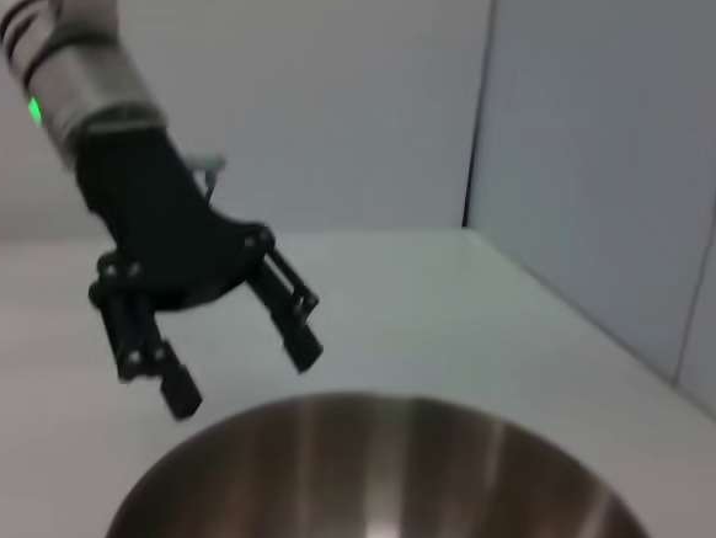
Prompt: What's the camera depth reading for the bowl @ (375, 489) in cm? Answer in a sentence.
Response: The bowl @ (375, 489) has a depth from the camera of 39.0cm.

Prompt: What's the distance from my viewpoint to the spot at pixel (464, 356) in cm? Answer in a sentence.
Response: The range from the camera to the spot at pixel (464, 356) is 62.2cm.

Prompt: Compute the depth of the spot at pixel (159, 513) in camera coordinates. I need it in cm. Answer in a sentence.
Response: From where the picture was taken, the spot at pixel (159, 513) is about 32.7cm away.

